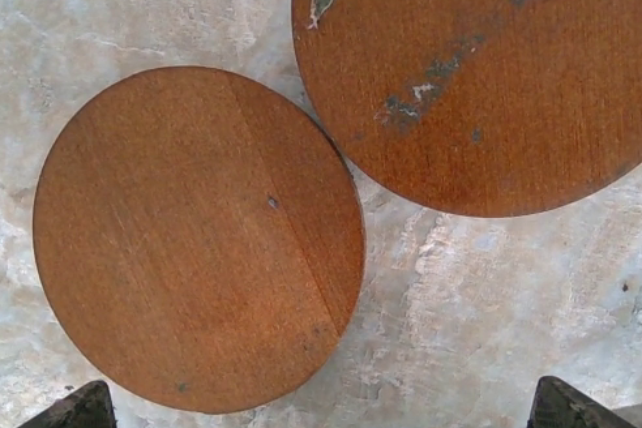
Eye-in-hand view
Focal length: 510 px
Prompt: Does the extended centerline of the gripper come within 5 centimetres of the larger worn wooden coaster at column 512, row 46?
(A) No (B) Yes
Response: (A)

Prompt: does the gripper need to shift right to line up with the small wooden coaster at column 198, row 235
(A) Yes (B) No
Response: (B)

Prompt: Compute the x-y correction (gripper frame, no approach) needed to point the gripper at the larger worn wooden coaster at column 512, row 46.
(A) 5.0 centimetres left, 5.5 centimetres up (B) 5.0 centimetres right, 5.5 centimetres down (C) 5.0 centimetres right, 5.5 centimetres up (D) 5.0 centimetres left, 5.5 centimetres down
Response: (C)

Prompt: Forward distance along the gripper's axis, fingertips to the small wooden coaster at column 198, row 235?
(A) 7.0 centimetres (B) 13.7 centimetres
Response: (A)

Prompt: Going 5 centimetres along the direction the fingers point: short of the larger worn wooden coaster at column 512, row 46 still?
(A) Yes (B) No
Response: (A)

